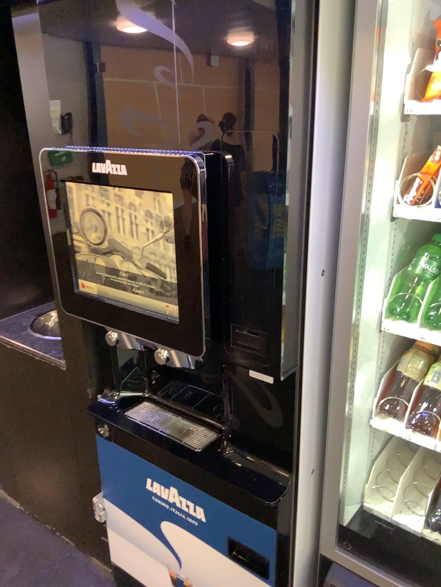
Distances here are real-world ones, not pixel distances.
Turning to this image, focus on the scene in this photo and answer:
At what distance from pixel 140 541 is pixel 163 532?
0.47 ft

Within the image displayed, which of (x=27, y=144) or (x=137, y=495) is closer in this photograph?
(x=137, y=495)

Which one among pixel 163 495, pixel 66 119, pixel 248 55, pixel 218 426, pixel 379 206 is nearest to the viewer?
pixel 248 55

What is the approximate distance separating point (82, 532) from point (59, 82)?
157 cm

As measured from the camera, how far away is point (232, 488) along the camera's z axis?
3.79 ft

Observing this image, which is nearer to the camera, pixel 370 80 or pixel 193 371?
pixel 370 80

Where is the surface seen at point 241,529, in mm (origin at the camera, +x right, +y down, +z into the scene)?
(53, 590, 1190)

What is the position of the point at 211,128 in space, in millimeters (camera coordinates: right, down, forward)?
(-15, -295, 909)

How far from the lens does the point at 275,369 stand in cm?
101

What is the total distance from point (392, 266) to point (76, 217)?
774 mm

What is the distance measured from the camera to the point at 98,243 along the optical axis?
115 centimetres

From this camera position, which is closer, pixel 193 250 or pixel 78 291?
pixel 193 250

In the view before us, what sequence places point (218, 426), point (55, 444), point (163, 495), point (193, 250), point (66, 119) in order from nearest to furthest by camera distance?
point (193, 250), point (66, 119), point (218, 426), point (163, 495), point (55, 444)

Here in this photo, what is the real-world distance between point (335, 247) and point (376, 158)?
8.1 inches

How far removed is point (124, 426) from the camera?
1.42 meters

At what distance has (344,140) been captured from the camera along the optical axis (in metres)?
0.93

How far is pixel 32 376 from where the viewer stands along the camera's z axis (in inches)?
66.7

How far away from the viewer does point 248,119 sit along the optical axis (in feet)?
2.82

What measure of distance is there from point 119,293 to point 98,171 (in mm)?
289

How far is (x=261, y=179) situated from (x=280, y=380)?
44cm

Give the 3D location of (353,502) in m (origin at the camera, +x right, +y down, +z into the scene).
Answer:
(0.37, 0.59, 1.35)

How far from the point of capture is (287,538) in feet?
4.05

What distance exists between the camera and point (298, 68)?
0.83 meters
